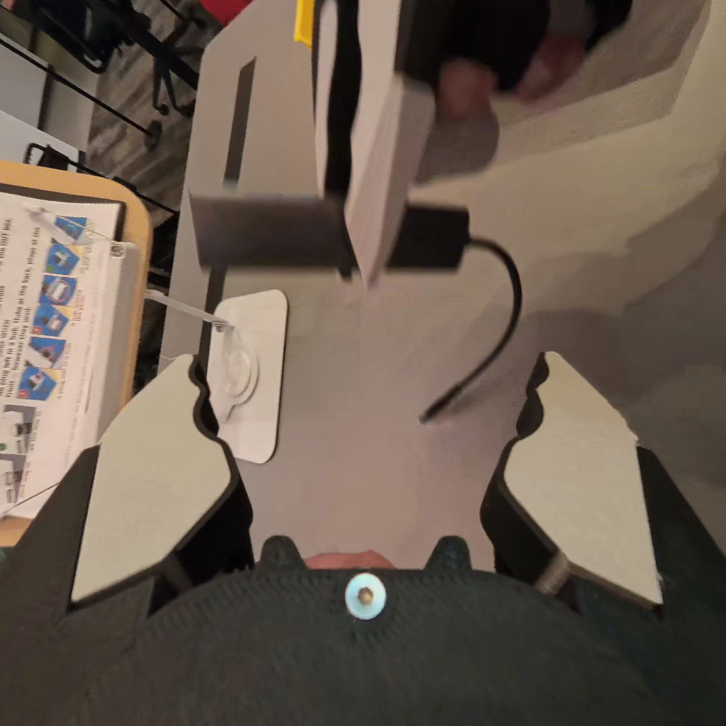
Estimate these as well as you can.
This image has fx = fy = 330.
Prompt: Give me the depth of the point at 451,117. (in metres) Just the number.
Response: 0.111

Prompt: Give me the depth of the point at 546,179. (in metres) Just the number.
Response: 0.264

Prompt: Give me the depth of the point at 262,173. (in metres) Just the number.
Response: 0.498

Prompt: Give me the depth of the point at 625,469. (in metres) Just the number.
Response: 0.071

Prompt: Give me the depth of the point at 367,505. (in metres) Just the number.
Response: 0.323

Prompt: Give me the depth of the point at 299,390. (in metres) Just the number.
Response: 0.397

